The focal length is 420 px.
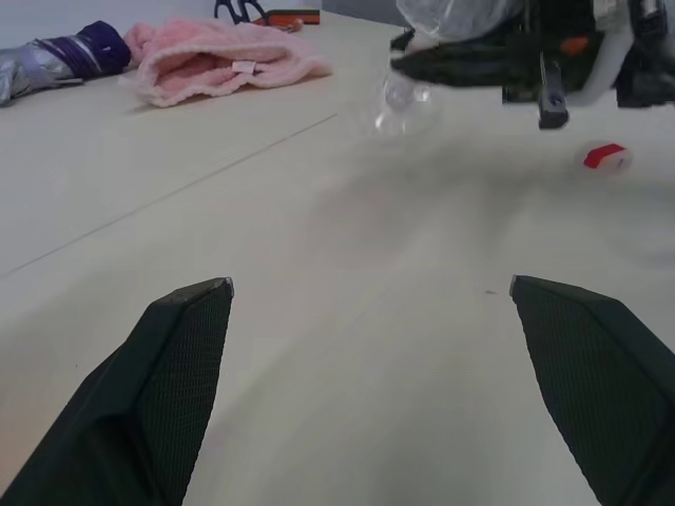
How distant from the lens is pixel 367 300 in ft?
0.742

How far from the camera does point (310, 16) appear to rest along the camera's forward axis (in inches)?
27.86

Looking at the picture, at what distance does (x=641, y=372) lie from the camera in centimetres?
6.2

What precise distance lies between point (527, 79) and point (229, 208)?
0.654 feet

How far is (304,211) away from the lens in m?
0.288

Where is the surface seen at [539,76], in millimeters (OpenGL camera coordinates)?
(104, 93, -213)

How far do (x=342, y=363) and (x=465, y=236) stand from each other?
4.92 inches

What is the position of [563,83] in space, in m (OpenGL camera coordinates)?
(0.119, 0.091, -0.217)

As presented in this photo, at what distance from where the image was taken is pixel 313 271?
0.243 metres

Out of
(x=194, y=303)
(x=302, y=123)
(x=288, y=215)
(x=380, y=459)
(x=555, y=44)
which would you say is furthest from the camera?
(x=302, y=123)

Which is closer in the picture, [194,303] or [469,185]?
[194,303]

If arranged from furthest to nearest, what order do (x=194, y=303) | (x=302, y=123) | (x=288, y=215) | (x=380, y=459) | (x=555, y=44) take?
(x=302, y=123) > (x=288, y=215) > (x=555, y=44) > (x=380, y=459) > (x=194, y=303)

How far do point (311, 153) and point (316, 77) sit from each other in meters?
0.196

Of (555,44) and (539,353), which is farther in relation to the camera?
(555,44)

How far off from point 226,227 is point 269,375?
119 millimetres

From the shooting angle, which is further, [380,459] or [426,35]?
[426,35]

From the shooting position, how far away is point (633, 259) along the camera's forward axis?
25.2cm

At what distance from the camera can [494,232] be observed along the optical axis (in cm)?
27.2

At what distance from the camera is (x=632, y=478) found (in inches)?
2.50

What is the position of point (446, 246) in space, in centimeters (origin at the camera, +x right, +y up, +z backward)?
(6.8, 0.6, -26.1)

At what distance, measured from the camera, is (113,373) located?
62 millimetres

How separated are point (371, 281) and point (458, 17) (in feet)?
0.479

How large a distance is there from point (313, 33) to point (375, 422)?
2.181 ft
